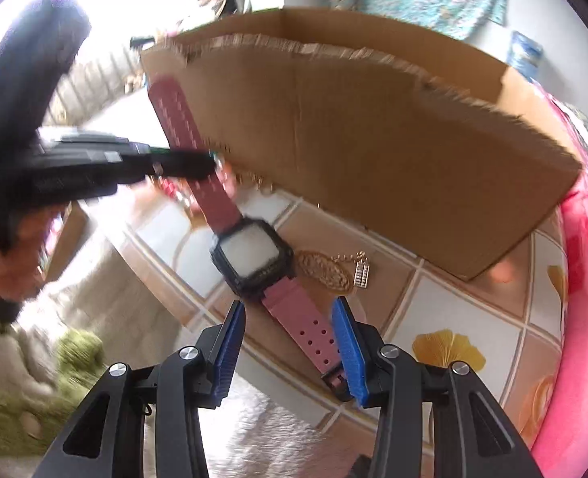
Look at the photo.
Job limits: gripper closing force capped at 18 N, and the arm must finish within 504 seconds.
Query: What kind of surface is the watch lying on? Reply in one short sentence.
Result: It is lying on a surface with a tile pattern, some of it decorated with flowers.
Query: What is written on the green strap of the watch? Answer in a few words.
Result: The strap is pink, not green.
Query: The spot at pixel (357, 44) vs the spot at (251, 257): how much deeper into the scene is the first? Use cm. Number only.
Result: 10.7
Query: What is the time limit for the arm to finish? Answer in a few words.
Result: 504 seconds
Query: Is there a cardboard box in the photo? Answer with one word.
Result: Yes
